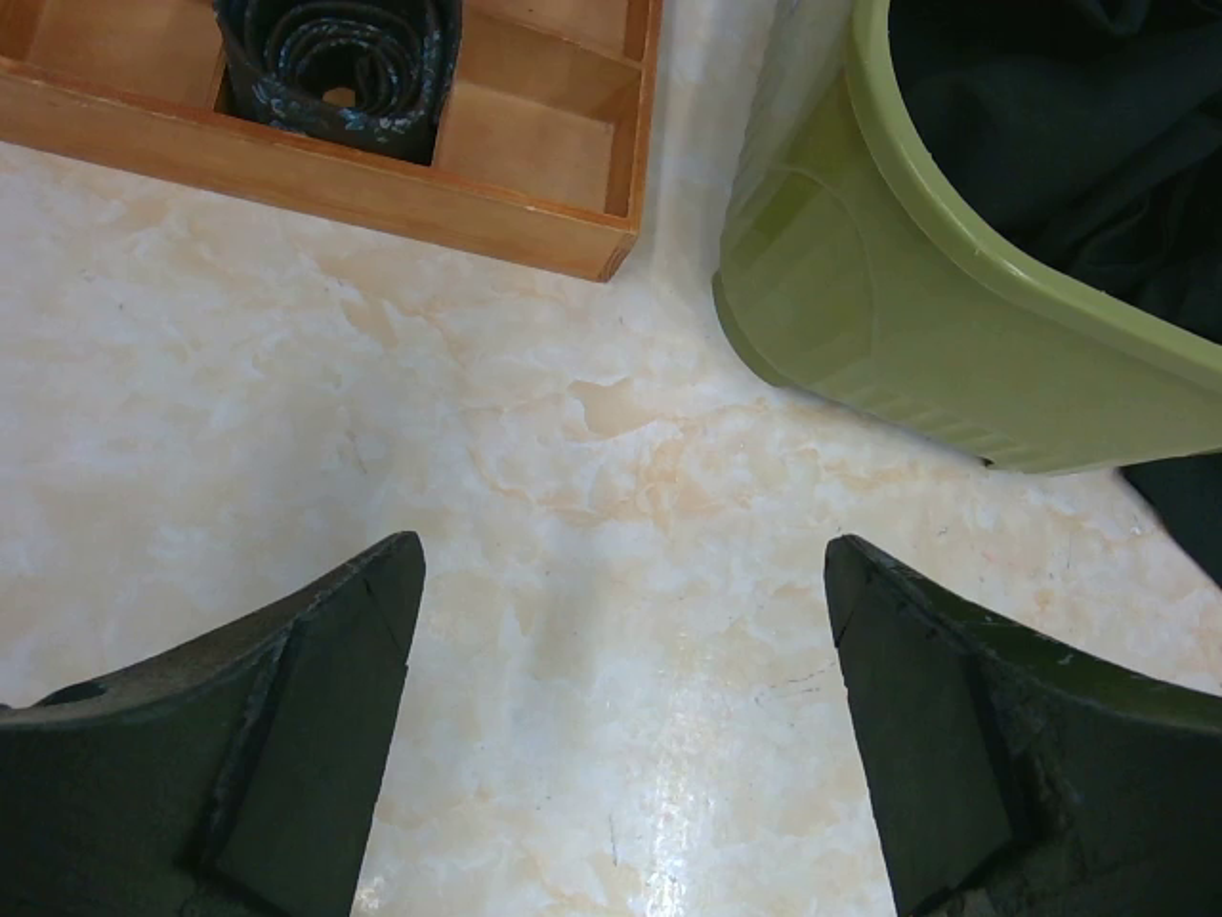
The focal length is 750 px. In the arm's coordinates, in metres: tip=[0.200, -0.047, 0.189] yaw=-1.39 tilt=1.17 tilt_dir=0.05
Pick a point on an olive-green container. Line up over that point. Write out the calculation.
Olive-green container: pixel (867, 295)
Where the gripper would land: (501, 615)
Error right in the picture: about 0.112 m
Error up in the picture: about 0.110 m
Picture right, in the arm's axes = (cos(yaw), sin(yaw)) = (cos(-1.39), sin(-1.39)) = (0.180, -0.984)
Picture up, in the arm's axes = (-sin(yaw), cos(yaw)) = (0.984, 0.180)
Move = error right * picture right + error up * picture up = 0.112 * (0.180, -0.984) + 0.110 * (0.984, 0.180) = (0.128, -0.090) m
New position = tip + move = (0.200, -0.047) + (0.128, -0.090) = (0.328, -0.137) m
Length of the move = sqrt(0.128^2 + (-0.090)^2) = 0.156 m
Already lined up (within 0.02 m)? 0.156 >= 0.02, so no
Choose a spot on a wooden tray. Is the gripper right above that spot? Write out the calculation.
Wooden tray: pixel (558, 211)
Where the gripper would land: (501, 615)
Error right in the picture: about 0.008 m
Error up in the picture: about 0.163 m
Picture right, in the arm's axes = (cos(yaw), sin(yaw)) = (cos(-1.39), sin(-1.39)) = (0.180, -0.984)
Picture up, in the arm's axes = (-sin(yaw), cos(yaw)) = (0.984, 0.180)
Move = error right * picture right + error up * picture up = 0.008 * (0.180, -0.984) + 0.163 * (0.984, 0.180) = (0.162, 0.021) m
New position = tip + move = (0.200, -0.047) + (0.162, 0.021) = (0.362, -0.026) m
Length of the move = sqrt(0.162^2 + 0.021^2) = 0.163 m
Lined up (within 0.02 m)? 0.163 >= 0.02, so no
